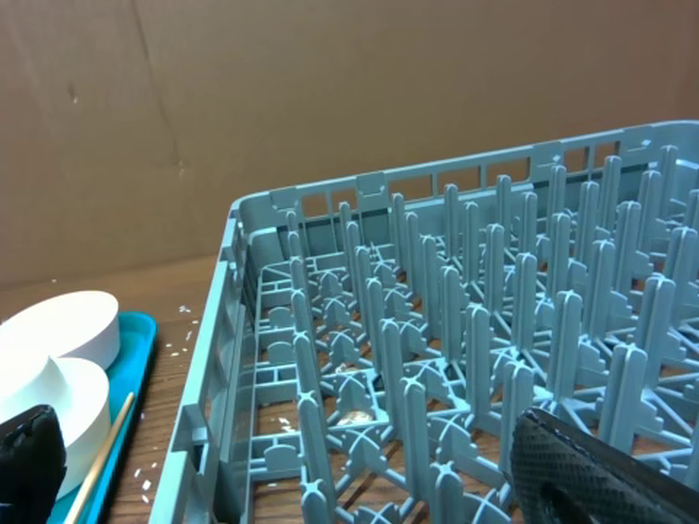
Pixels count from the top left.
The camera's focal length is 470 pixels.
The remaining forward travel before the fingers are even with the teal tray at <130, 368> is 10.8 inches.
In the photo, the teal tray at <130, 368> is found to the left of the gripper.
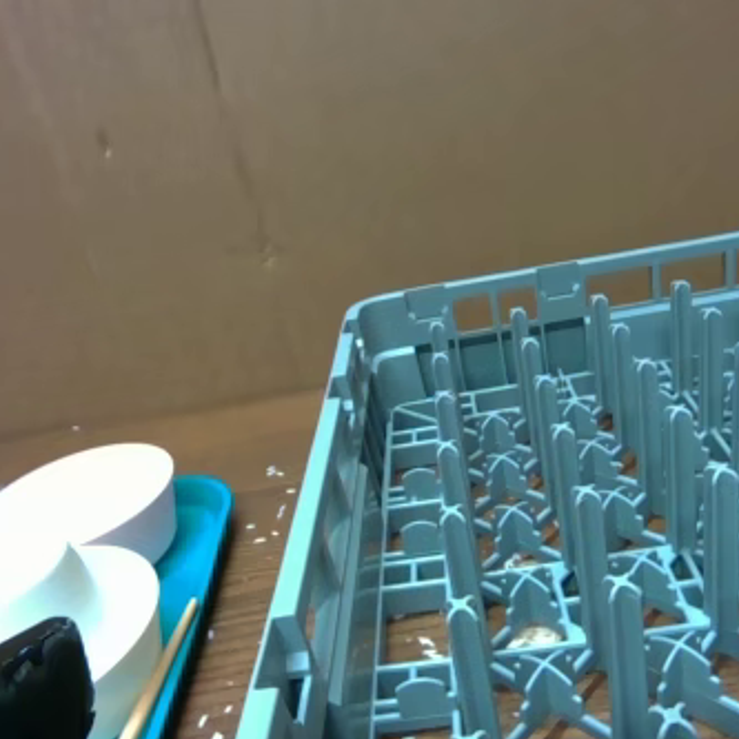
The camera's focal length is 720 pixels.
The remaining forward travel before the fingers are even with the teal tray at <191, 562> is 10.7 inches.
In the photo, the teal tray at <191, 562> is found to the left of the gripper.
